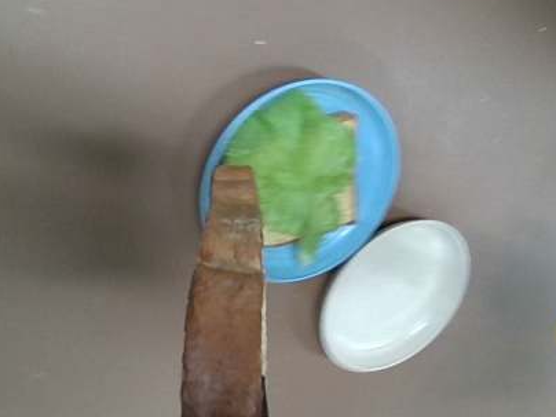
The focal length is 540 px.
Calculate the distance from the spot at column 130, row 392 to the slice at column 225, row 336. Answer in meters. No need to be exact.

0.46 m.

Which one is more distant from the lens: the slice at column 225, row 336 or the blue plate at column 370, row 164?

The blue plate.

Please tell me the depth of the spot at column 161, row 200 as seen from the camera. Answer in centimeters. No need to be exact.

46 cm.

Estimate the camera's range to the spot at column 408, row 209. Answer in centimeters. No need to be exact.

59 cm.

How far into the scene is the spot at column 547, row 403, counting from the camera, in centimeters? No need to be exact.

93 cm.

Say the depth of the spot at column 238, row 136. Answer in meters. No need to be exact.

0.44 m.

